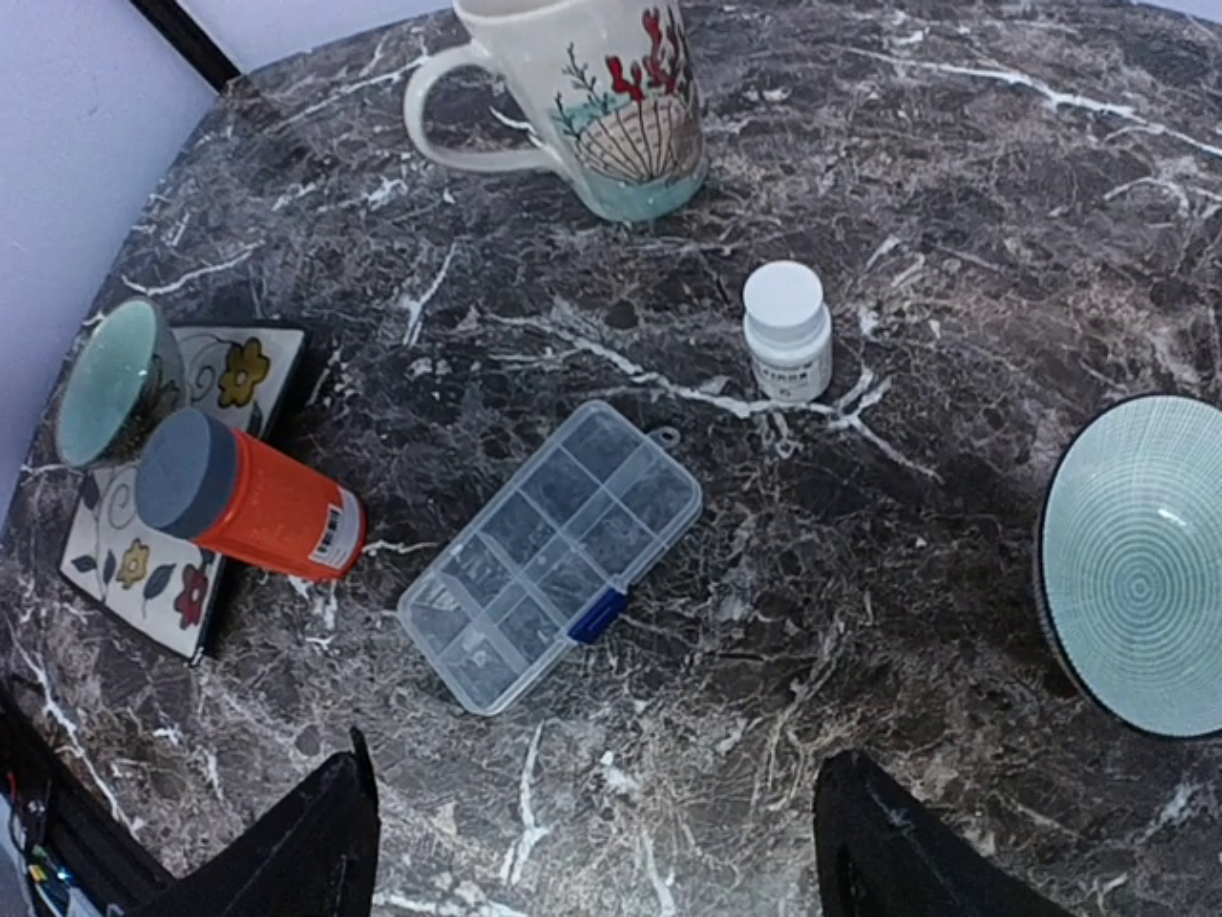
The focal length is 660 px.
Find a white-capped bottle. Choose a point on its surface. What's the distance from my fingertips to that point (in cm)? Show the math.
Where the fingertips would meet: pixel (595, 792), depth ≈ 9.4 cm
White-capped bottle: pixel (787, 323), depth ≈ 21.4 cm
Forward = object depth - fingertip depth = 21.4 - 9.4 = 12.0 cm
Right of the fingertips ≈ 6.6 cm
Down from the fingertips ≈ -9.8 cm
Distance = √(forward² + right² + down²) = √(12.0² + 6.6² + (-9.8)²) = 16.8 cm
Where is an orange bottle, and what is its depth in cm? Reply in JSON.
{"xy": [214, 488], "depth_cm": 21.9}
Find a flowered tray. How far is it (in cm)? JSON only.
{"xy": [146, 574], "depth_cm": 34.5}
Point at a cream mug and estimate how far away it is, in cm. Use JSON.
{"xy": [596, 71], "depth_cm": 23.0}
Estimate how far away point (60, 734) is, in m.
0.345
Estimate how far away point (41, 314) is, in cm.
50.8
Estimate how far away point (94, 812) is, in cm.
31.0
